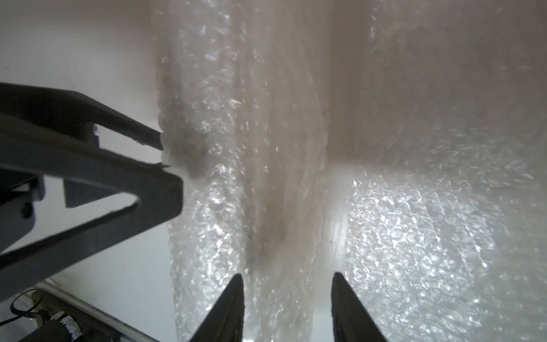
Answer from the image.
Looking through the camera, the spot at pixel [379, 272] is about 16.0 cm away.
The nearer to the camera, of the spot at pixel [225, 298] and the spot at pixel [370, 200], is the spot at pixel [225, 298].
Looking at the spot at pixel [111, 126] and the spot at pixel [381, 244], what sits nearer the lens is the spot at pixel [111, 126].
Of the spot at pixel [102, 27] and the spot at pixel [507, 302], nearest the camera position is the spot at pixel [507, 302].
The spot at pixel [370, 200] lies at a distance from the spot at pixel [225, 298] of about 11.9 cm.
As the crow flies, the spot at pixel [102, 27] to the spot at pixel [379, 272] is 33.5 cm.
